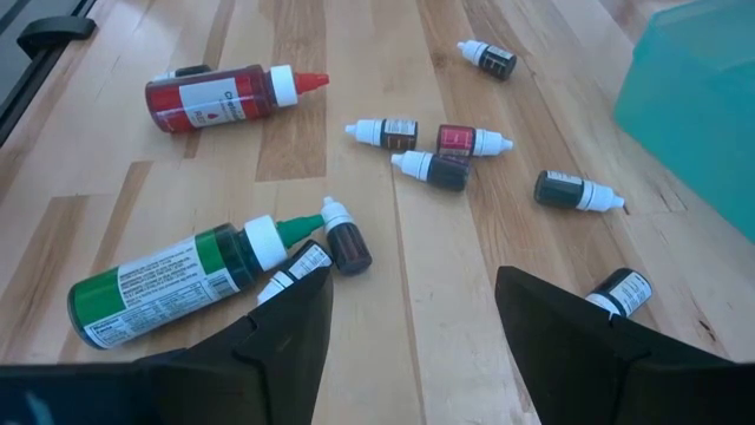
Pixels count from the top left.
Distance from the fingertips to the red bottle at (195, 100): twenty-two centimetres.
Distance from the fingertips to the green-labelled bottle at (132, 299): fourteen centimetres.
